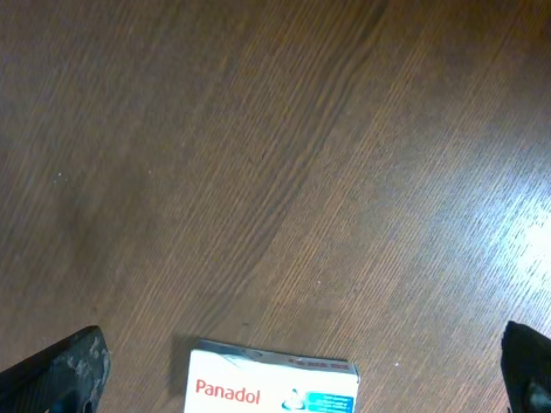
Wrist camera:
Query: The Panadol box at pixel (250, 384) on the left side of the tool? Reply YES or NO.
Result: YES.
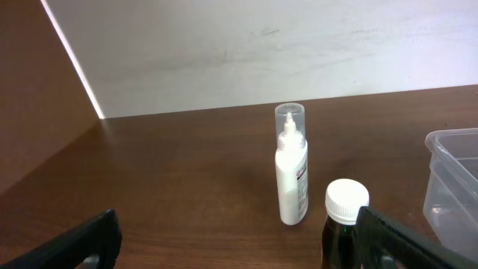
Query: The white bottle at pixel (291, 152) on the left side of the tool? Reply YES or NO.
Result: NO.
